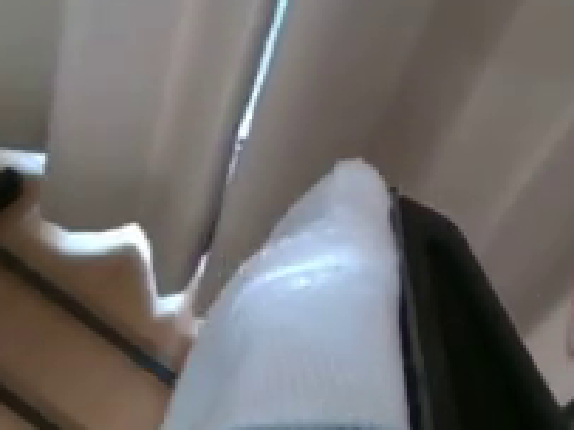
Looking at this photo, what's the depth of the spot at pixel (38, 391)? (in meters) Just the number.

1.28

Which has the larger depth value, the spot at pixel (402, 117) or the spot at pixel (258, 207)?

spot at pixel (258, 207)

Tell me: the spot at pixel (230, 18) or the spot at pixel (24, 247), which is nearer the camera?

spot at pixel (230, 18)

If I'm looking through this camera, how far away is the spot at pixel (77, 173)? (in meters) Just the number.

1.29

